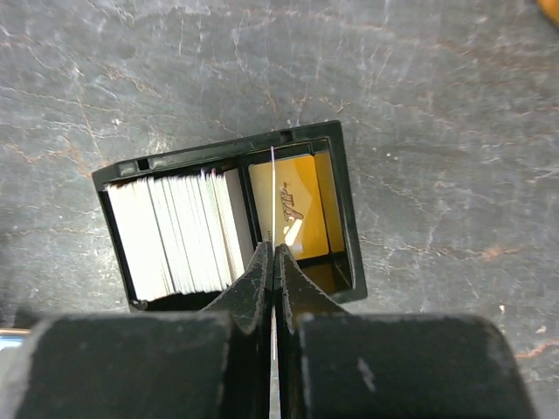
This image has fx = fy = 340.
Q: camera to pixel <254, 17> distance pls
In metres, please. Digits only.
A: 0.273
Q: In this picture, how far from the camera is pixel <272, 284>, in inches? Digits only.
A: 4.0
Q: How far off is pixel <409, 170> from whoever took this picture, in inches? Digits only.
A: 11.7
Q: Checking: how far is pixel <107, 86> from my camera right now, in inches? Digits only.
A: 10.8
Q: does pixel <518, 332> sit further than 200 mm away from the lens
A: yes
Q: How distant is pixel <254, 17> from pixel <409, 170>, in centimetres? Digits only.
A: 18.2
